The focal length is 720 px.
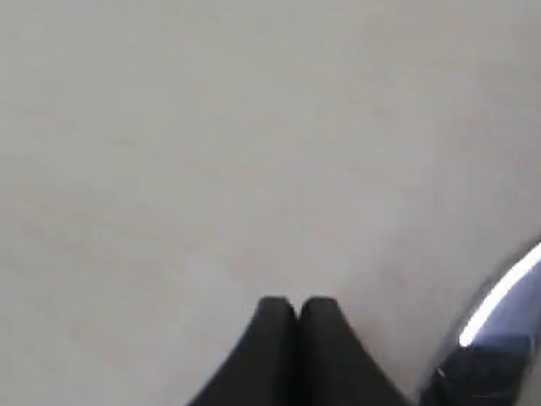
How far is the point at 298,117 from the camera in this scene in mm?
170

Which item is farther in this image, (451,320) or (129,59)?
(129,59)

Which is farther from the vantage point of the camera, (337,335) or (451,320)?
(451,320)

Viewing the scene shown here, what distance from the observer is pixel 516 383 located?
5.71 inches

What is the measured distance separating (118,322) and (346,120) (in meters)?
0.07

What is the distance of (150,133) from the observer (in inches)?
7.09

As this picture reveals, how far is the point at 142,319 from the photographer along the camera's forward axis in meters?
0.17

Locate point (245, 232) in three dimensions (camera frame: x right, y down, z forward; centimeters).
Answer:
(-0.6, 0.7, 16.8)

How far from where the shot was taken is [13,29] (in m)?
0.20

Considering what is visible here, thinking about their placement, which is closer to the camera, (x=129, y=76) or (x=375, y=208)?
(x=375, y=208)

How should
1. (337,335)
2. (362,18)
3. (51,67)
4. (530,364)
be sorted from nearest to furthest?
1. (337,335)
2. (530,364)
3. (362,18)
4. (51,67)

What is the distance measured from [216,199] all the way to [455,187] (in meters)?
0.06

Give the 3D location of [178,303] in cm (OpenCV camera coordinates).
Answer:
(-2.1, 2.3, 16.9)

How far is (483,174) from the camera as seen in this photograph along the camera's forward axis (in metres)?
0.16

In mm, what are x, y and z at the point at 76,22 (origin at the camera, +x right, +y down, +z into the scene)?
(-52, -49, 193)

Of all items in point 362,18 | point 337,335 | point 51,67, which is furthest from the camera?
point 51,67

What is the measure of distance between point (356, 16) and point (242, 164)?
1.77 inches

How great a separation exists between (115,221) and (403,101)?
75 millimetres

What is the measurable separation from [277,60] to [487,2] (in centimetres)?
5.1

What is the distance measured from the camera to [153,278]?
0.17 metres

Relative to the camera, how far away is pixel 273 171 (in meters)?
0.17

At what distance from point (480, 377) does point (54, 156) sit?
0.12 metres

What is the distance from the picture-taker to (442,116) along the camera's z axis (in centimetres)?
16.1
